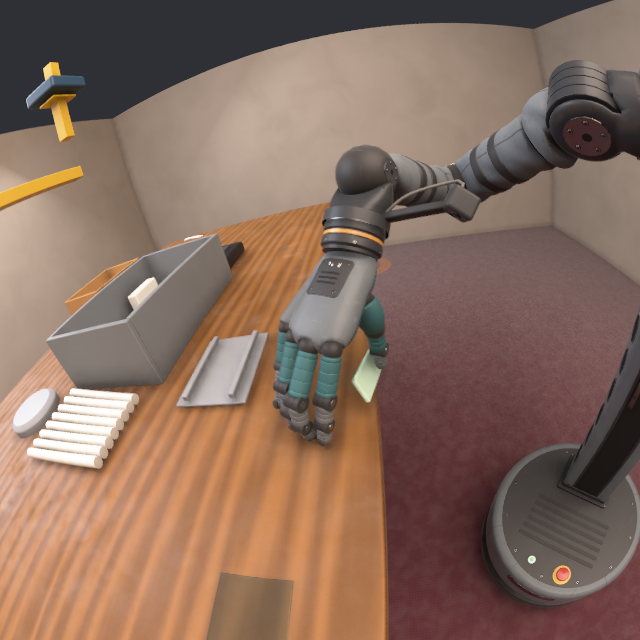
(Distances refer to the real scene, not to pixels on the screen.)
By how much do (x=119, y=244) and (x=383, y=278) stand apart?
2.219 m

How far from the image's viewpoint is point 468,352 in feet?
4.605

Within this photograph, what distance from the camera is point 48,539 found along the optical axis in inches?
8.14

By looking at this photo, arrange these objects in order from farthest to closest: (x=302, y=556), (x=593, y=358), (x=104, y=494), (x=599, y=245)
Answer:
(x=599, y=245) → (x=593, y=358) → (x=104, y=494) → (x=302, y=556)

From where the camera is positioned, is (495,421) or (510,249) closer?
(495,421)

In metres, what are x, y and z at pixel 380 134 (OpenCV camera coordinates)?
(0.483, -1.482, 2.245)

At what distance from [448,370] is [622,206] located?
5.954ft

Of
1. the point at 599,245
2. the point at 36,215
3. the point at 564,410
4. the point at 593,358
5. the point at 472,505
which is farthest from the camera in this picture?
the point at 599,245

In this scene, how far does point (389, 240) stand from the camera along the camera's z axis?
8.973ft

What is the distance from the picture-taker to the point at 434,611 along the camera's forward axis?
56.7 centimetres

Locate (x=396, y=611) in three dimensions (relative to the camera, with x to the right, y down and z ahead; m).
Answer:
(0.206, 0.786, 0.597)

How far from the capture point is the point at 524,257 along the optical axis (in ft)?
6.725

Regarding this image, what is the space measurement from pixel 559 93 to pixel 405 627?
1.086m

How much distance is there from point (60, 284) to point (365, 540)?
2403mm

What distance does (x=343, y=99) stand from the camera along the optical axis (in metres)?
2.110

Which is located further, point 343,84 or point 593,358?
point 343,84

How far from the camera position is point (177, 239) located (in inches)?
112.15

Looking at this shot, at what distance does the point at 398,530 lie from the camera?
815 millimetres

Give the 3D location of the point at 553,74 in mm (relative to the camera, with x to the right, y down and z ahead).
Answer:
(247, -259, 203)

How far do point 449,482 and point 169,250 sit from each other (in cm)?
106.8

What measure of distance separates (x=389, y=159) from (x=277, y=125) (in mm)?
2470

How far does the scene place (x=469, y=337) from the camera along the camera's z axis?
149.0cm

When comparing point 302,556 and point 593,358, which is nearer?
point 302,556
